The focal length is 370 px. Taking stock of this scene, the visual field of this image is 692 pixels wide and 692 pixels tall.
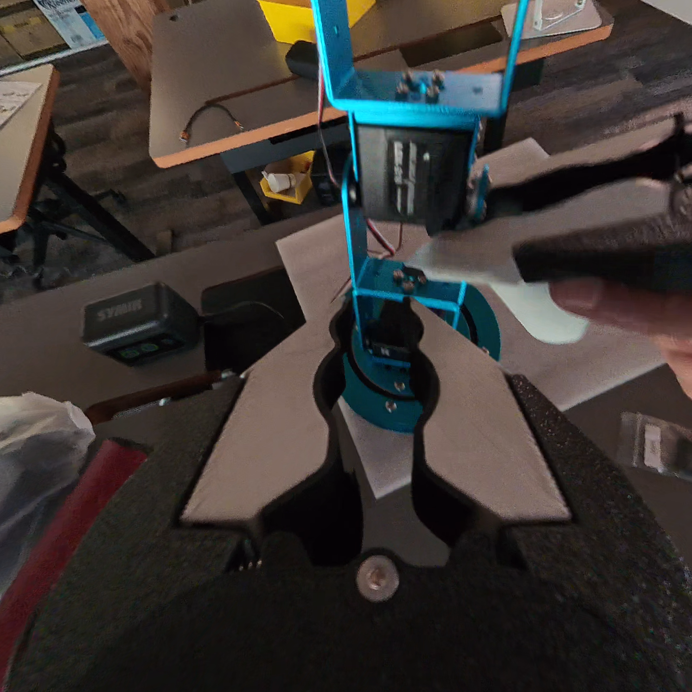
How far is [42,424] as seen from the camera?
332 millimetres

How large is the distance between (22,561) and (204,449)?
34.0 centimetres

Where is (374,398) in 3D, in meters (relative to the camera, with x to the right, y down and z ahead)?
(0.020, 0.034, 0.243)

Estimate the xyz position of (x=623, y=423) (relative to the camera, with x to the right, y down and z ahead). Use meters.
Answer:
(0.215, 0.060, 0.268)

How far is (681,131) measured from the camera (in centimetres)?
11.1

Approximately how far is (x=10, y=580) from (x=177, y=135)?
100.4 centimetres

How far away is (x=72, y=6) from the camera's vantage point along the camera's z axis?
2890 mm

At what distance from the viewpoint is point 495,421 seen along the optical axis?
0.259ft

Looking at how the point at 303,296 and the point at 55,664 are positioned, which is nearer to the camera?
the point at 55,664

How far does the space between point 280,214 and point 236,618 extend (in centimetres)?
203.3

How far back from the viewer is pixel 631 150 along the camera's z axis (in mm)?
118

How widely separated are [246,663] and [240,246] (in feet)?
1.38

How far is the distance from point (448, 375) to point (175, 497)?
63 millimetres

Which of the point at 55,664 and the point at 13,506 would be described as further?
the point at 13,506

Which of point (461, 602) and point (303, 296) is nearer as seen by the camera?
point (461, 602)

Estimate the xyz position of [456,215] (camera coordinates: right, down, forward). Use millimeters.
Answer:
(46, -53, 146)

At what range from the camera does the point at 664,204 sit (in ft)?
0.29

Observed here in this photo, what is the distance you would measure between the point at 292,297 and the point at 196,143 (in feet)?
2.63

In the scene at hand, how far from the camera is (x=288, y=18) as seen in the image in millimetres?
1001

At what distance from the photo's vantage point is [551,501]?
0.06 m

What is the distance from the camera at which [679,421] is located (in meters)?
0.26
